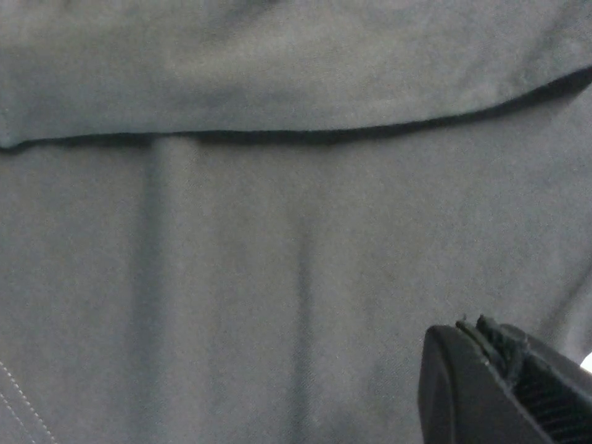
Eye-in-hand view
Prompt: How much is the distance from the surface at x=52, y=158 to the surface at x=222, y=250, in centimetres? Answer in JSON.
Response: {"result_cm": 7}

Prompt: the depth at the surface at x=222, y=250, in centimetres? Answer in JSON.
Response: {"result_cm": 21}

Prompt: Camera-to-surface at x=216, y=411 range, in centimetres? Answer in JSON.
Response: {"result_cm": 21}

Prompt: For this image, determine the depth of the surface at x=52, y=158. Give it in centimetres. Answer in JSON.
Response: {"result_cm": 21}

Prompt: Give me the range from the camera to the surface at x=235, y=44. Give it in centimetres. Answer in JSON.
Response: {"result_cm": 21}

Prompt: How far apart, point to point, are the surface at x=216, y=411 and the surface at x=78, y=253, in centimetres? Answer in JSON.
Response: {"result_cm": 8}

Prompt: Can you measure the surface at x=328, y=38 to the surface at x=398, y=246, in centimetres? Answer in JSON.
Response: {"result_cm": 9}

Prompt: How far back from the lens is the surface at x=328, y=38, in centimetres? Answer in JSON.
Response: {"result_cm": 22}

